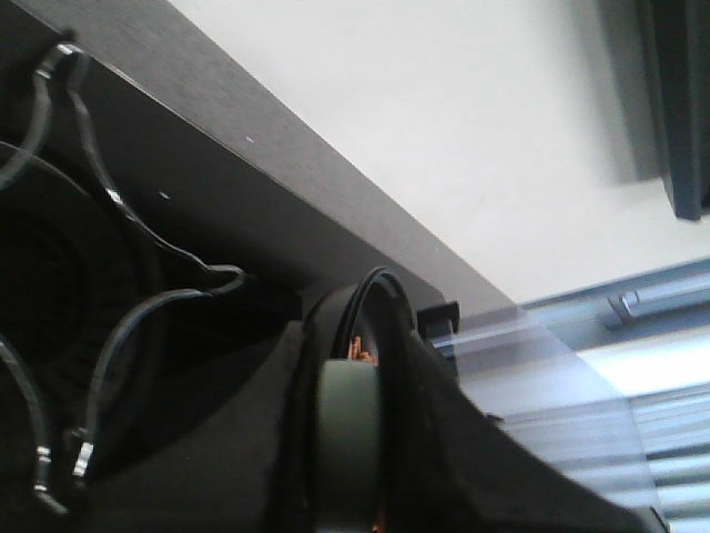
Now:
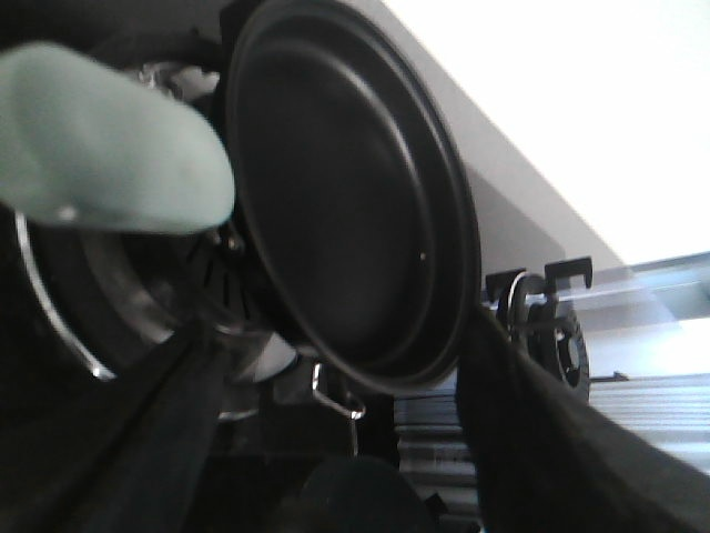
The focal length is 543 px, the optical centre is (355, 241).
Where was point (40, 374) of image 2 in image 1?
out of view
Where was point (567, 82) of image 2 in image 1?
[422, 138]
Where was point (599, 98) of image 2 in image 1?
[455, 152]
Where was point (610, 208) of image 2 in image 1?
[488, 254]
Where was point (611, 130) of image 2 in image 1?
[473, 182]
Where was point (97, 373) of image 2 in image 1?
out of view
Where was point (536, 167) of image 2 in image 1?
[410, 218]
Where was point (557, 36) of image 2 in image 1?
[404, 95]
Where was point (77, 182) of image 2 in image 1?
out of view
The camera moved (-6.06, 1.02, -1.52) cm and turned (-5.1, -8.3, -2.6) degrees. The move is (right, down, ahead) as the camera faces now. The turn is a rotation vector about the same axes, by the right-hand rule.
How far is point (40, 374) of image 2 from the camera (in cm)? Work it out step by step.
Match in image 1: out of view, so can't triangulate
Depth ≈ 18.4 cm
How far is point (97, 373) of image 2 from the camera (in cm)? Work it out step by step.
Match in image 1: out of view, so can't triangulate
Depth ≈ 19.5 cm
